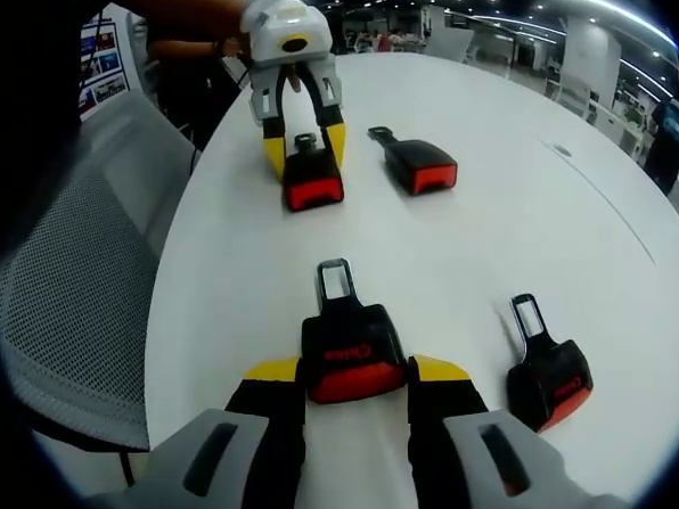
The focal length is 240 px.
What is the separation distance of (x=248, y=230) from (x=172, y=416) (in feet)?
0.540

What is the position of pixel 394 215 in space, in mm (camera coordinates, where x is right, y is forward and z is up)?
(45, 190, 32)

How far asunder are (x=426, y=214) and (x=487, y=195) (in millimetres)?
75

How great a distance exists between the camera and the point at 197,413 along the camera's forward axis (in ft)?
0.351

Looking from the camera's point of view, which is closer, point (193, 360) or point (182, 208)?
point (193, 360)

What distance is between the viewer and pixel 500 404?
0.303 feet

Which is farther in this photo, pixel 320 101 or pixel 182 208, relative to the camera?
pixel 182 208

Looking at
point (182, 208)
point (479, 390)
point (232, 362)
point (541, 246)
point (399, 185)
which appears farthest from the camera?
point (182, 208)

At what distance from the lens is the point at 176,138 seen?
30.4 cm

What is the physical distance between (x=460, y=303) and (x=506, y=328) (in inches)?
1.43

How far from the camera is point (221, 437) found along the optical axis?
0.163 ft

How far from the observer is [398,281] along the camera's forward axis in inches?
6.00

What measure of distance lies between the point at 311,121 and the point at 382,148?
6.17 inches

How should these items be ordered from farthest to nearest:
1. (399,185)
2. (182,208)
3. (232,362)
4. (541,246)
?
(182,208) → (399,185) → (541,246) → (232,362)

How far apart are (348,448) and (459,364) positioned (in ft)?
0.250

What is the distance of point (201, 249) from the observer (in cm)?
19.4

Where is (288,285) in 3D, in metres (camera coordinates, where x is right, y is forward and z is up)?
(-0.035, 0.161, -0.021)

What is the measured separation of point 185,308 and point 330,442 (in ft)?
0.466

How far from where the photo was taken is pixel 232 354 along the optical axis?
0.435 ft

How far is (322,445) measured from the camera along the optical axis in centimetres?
9.6

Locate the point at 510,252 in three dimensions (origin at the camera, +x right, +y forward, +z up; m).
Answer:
(0.133, 0.153, 0.002)

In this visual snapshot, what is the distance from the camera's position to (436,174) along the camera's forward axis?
7.47 inches

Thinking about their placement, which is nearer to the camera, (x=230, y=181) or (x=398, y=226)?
(x=398, y=226)
